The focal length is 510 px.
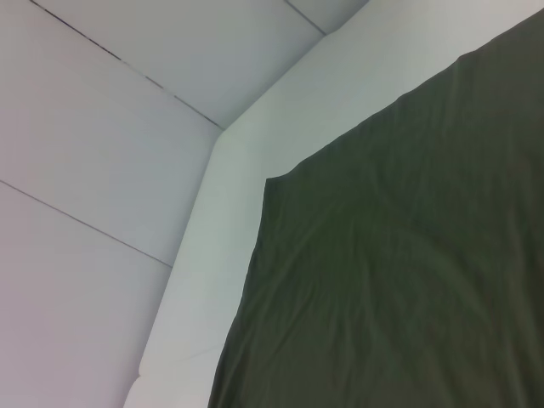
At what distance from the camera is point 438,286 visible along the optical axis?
16.77 inches

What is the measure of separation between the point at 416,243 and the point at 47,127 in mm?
777

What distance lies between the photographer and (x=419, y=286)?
0.443m

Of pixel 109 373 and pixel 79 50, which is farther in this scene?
pixel 79 50

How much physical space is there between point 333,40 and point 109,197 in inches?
20.46

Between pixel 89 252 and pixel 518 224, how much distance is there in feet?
2.521

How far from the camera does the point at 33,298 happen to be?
86.6 centimetres

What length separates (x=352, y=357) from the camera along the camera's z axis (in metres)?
0.466

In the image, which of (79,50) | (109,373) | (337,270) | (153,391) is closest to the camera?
(337,270)

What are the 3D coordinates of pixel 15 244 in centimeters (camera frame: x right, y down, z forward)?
(-44.3, 6.5, 88.1)

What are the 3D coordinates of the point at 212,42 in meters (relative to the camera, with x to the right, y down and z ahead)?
(-0.131, -0.330, 1.042)

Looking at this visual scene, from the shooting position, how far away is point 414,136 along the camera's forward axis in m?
0.566

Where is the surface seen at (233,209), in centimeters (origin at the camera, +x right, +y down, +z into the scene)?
(-7.8, 0.6, 91.3)

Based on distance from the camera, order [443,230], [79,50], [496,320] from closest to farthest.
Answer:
[496,320]
[443,230]
[79,50]

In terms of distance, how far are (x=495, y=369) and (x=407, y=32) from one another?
508 mm

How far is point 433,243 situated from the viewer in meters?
0.456

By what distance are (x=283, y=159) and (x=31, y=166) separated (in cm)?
46.5

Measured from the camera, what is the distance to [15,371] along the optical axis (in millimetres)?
810

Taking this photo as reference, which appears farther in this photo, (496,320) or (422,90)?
(422,90)

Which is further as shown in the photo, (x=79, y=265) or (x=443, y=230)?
(x=79, y=265)

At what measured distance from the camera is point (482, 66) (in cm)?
53.3

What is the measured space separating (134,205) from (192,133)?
238 mm

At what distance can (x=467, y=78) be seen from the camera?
1.781 feet
